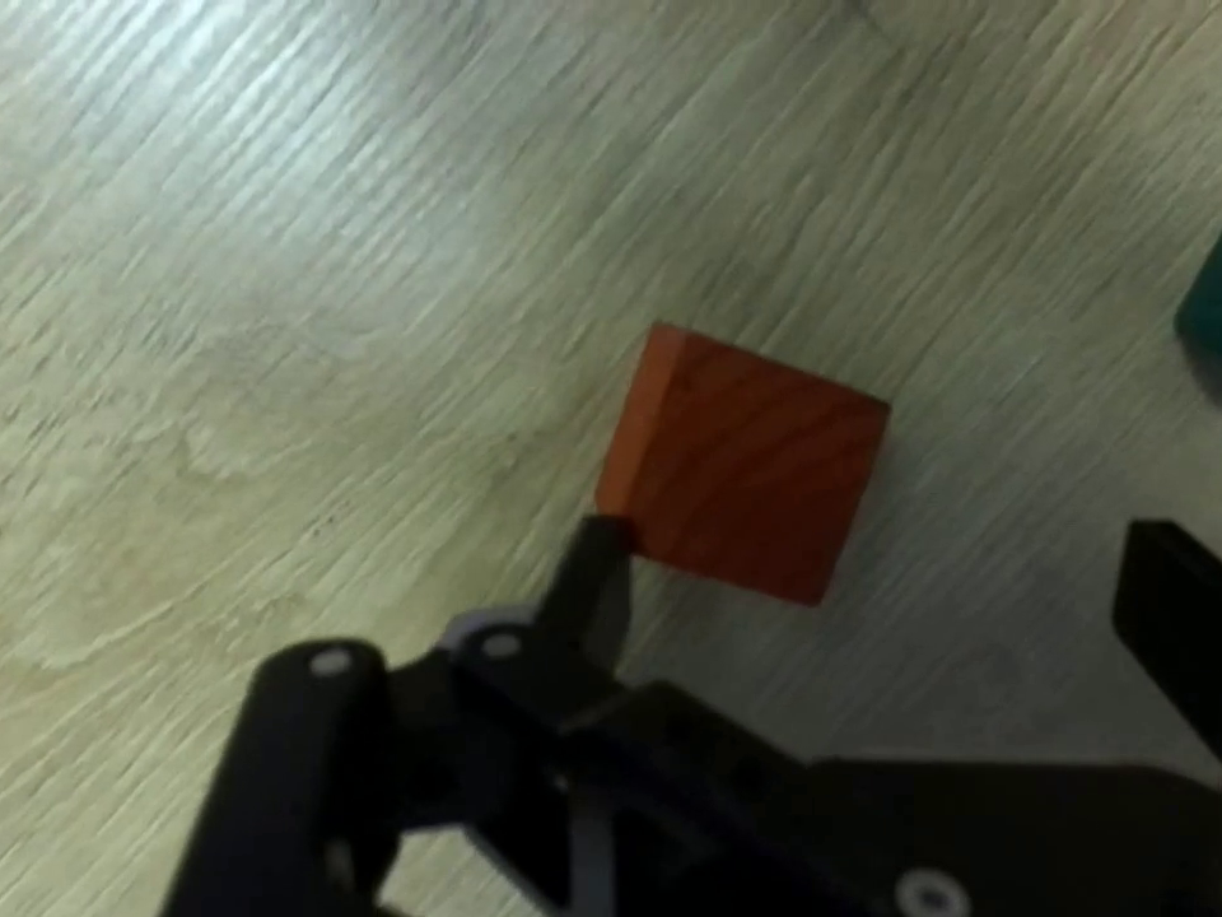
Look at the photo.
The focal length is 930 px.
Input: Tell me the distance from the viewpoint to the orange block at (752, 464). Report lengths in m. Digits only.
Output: 0.161
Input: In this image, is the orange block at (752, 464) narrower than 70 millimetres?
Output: Yes.
